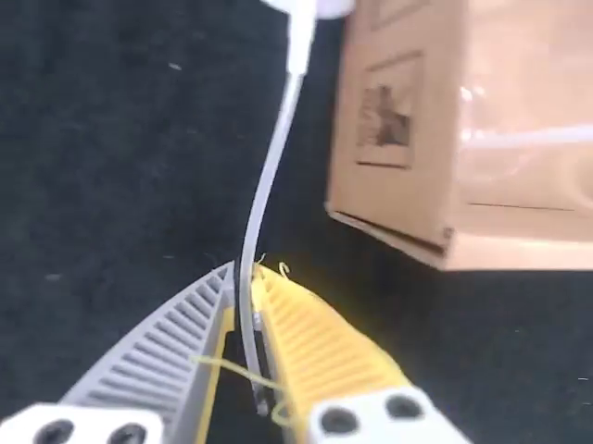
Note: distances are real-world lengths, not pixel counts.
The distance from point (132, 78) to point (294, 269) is 0.080 meters.
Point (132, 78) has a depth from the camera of 0.128 meters.
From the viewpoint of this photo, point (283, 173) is 0.142 meters away.
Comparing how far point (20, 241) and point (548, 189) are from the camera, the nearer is point (20, 241).
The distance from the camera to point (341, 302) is 0.153 meters.
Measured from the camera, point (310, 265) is 0.148 meters away.
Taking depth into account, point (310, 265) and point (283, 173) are 0.034 meters apart.
